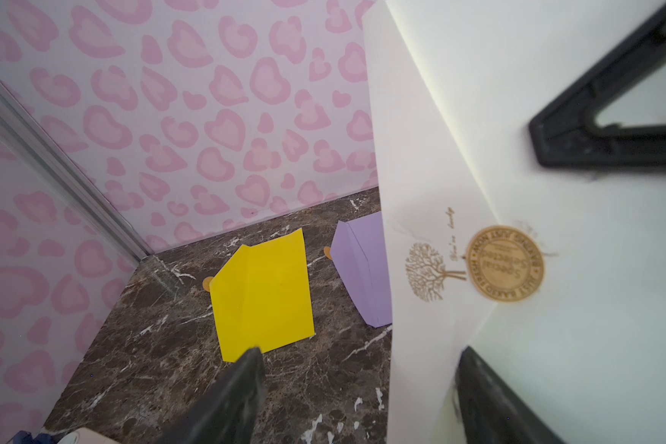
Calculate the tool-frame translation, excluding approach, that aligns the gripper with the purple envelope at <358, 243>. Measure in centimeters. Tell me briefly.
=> Move the gripper 0.3 cm right and 16.6 cm down.
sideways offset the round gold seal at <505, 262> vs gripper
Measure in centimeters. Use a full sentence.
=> To be in line with the round gold seal at <505, 262>, the fingertips should slide 4.8 cm right.
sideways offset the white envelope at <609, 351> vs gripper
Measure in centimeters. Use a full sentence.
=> To be in line with the white envelope at <609, 351>, the fingertips should slide 6.6 cm right.
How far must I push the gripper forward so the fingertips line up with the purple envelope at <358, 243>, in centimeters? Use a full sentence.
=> The axial distance from the jaws to the purple envelope at <358, 243> is 33.2 cm.
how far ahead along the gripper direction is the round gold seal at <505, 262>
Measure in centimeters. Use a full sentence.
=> Projected onto the approach axis, the distance from the fingertips to the round gold seal at <505, 262> comes to 0.5 cm.
